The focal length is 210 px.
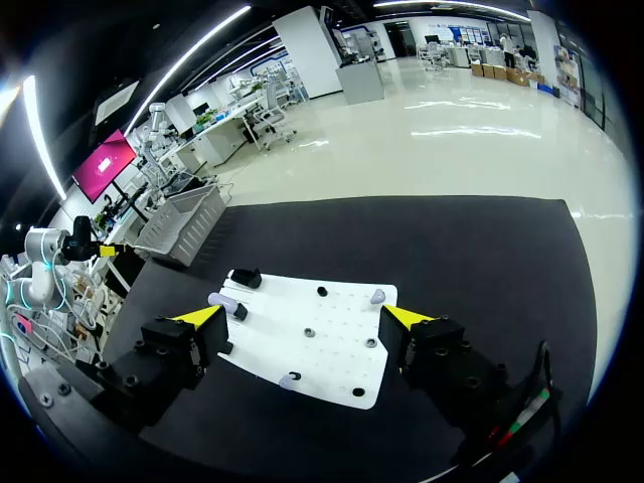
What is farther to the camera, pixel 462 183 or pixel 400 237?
pixel 462 183

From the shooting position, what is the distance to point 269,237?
0.42m

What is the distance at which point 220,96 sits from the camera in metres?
4.87

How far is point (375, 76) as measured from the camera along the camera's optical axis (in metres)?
2.70

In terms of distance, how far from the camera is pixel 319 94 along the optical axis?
425.8 cm

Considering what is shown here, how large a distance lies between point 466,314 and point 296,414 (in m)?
0.24

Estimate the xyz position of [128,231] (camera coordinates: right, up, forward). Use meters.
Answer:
(-1.875, 0.030, 1.608)

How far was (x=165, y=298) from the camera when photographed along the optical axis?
424 millimetres

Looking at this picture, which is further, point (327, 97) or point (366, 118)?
point (327, 97)

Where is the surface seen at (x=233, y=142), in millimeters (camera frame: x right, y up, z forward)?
(-1484, 1812, 3709)

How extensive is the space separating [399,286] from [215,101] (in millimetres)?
6771

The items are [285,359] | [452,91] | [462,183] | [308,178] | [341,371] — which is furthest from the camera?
[452,91]

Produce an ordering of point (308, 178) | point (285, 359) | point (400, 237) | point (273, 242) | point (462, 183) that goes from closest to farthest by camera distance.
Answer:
point (285, 359) → point (400, 237) → point (273, 242) → point (462, 183) → point (308, 178)

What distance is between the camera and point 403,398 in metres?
0.16

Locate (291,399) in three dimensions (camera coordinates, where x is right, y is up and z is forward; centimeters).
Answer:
(-2.3, -20.4, 20.4)

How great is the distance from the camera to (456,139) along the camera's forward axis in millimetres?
1575

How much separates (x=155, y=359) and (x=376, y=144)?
7.591 feet

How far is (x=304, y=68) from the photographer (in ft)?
12.54

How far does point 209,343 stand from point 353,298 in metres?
0.22

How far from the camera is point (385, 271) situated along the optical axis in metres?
0.28

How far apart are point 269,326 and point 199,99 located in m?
6.89

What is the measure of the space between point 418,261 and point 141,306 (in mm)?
682

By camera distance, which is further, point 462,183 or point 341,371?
point 462,183
